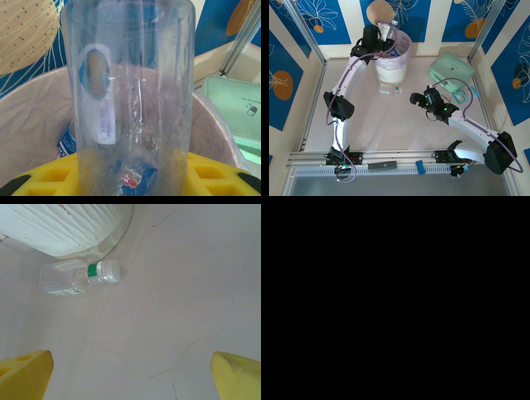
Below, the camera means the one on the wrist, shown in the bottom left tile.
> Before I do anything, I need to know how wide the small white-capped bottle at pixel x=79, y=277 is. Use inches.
2.5 inches
